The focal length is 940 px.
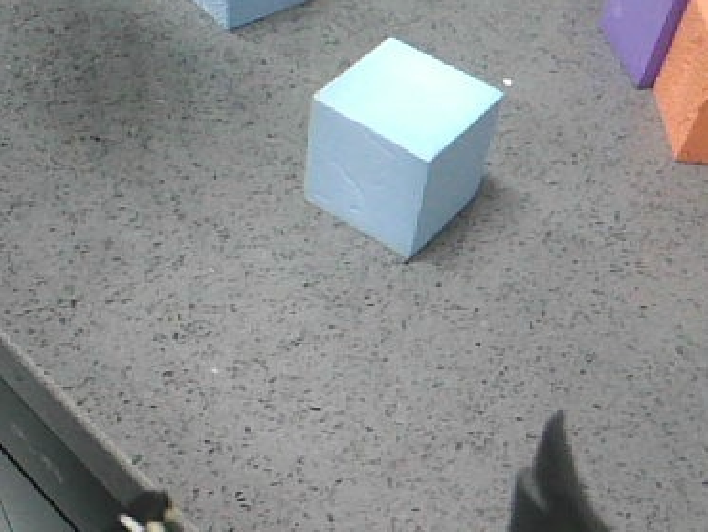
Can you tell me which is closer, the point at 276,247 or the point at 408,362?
the point at 408,362

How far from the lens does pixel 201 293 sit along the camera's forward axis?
0.39 m

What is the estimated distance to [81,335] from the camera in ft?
1.22

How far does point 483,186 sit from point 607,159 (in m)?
0.07

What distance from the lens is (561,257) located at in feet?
1.40

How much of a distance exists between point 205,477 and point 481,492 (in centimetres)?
10.0

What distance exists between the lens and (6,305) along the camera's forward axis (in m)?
0.38

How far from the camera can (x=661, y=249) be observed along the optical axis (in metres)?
0.44

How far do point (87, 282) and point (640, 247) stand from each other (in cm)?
24.6

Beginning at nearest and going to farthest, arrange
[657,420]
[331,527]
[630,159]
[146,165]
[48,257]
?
[331,527]
[657,420]
[48,257]
[146,165]
[630,159]

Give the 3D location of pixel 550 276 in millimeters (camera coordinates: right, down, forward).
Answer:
(86, 5, 418)

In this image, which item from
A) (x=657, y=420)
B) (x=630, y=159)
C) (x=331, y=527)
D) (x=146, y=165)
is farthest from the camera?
(x=630, y=159)

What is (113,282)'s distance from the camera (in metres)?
0.39

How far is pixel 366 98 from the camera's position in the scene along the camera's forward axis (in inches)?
15.61

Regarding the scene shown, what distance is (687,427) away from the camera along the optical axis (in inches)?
14.59

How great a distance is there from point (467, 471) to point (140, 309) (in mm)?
147

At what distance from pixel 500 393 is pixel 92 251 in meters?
0.18

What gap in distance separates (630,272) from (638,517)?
0.401ft

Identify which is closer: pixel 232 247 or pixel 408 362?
pixel 408 362

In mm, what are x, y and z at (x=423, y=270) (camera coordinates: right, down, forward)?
(31, 2, 413)

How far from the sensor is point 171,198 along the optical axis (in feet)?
1.41

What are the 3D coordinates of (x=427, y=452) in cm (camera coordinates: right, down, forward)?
(2.8, 7.0, 35.2)

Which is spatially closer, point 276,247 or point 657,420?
point 657,420
